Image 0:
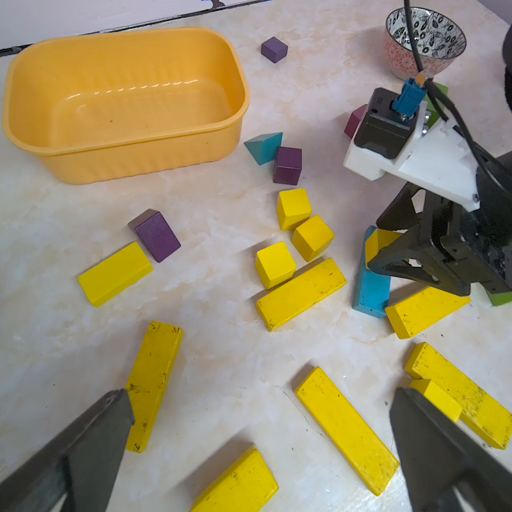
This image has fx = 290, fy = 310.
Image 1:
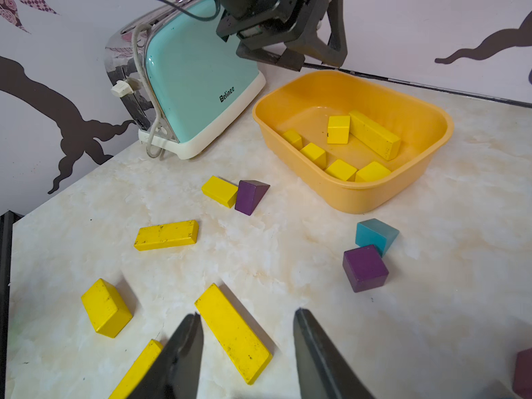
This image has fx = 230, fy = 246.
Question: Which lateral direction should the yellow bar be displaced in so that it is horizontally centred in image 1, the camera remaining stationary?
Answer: Right.

